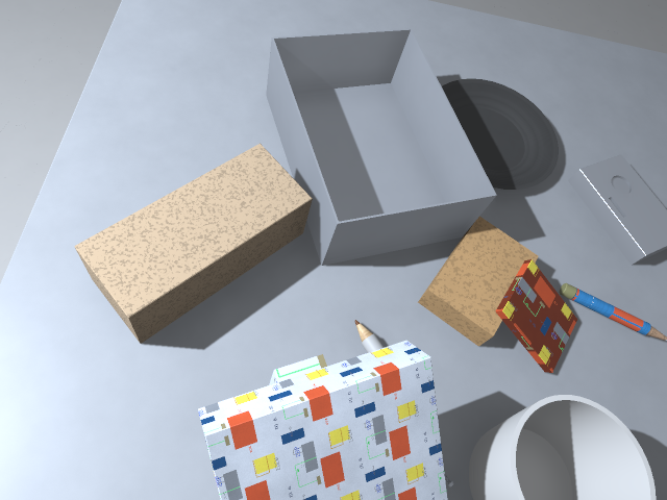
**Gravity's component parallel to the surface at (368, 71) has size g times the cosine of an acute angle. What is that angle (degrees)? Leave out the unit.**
0

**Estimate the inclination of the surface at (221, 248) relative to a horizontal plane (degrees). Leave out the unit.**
1

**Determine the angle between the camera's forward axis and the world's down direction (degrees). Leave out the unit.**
30

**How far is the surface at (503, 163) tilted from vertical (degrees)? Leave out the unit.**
90

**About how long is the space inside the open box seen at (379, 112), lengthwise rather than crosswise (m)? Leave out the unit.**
0.26

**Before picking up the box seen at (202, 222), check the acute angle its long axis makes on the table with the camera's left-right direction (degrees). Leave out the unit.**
42

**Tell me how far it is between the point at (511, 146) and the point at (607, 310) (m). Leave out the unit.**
0.27

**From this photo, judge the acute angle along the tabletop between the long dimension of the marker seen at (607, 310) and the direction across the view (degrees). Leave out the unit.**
24

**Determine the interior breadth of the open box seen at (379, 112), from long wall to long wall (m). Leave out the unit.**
0.19

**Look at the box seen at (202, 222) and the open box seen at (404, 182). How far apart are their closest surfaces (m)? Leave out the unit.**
0.01

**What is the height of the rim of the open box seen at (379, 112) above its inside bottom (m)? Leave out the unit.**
0.10

